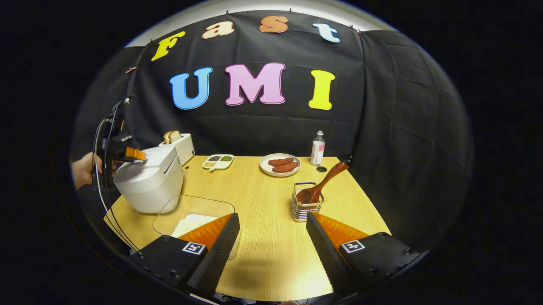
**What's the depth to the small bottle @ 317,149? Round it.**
roughly 0.65 metres

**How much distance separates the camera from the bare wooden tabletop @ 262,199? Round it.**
roughly 0.46 metres

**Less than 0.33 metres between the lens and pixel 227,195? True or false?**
false

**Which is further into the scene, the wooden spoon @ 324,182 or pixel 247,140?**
pixel 247,140

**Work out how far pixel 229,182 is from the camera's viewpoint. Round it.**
roughly 0.55 metres

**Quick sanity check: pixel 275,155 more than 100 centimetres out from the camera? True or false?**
false

